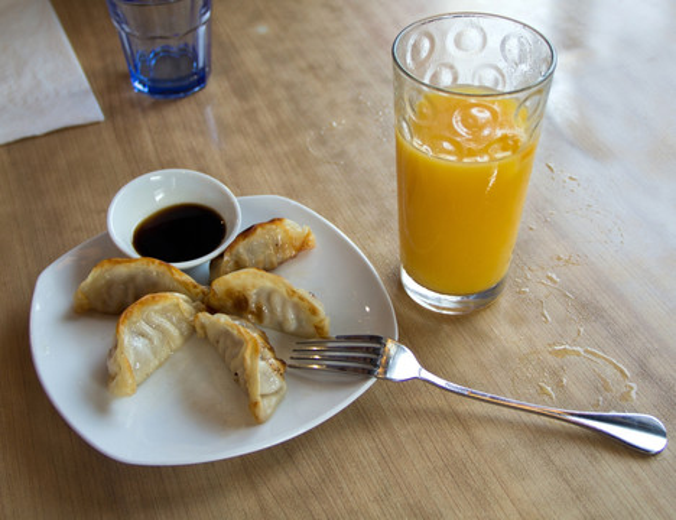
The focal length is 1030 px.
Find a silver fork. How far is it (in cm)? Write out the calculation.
Position in the image: (409, 367)
Opposite edges: (299, 341), (666, 439)
Span in pixels = sqrt((666 - 299)^2 + (439 - 341)^2) = 380 px
Real span: about 18.1 cm
Distance from the camera = focal length * real span / span in pixels = 1030 * 18.1 / 380 = 49.1 cm
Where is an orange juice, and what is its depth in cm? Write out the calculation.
Position in the image: (461, 191)
Opposite edges: (449, 293), (475, 91)
Span in pixels = sqrt((475 - 449)^2 + (293 - 91)^2) = 204 px
Real span: about 9.8 cm
Distance from the camera = focal length * real span / span in pixels = 1030 * 9.8 / 204 = 49.5 cm
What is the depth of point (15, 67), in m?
0.730
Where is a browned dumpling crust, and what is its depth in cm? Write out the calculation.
Position in the image: (132, 283)
Opposite edges: (75, 292), (207, 288)
Span in pixels = sqrt((207 - 75)^2 + (292 - 288)^2) = 132 px
Real span: about 6.7 cm
Distance from the camera = focal length * real span / span in pixels = 1030 * 6.7 / 132 = 52.3 cm
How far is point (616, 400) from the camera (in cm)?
49.4
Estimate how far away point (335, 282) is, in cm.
53.8
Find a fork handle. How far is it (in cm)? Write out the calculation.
Position in the image: (603, 423)
Opposite edges: (421, 377), (666, 438)
Span in pixels = sqrt((666 - 421)^2 + (438 - 377)^2) = 252 px
Real span: about 11.7 cm
Distance from the camera = focal length * real span / span in pixels = 1030 * 11.7 / 252 = 47.8 cm
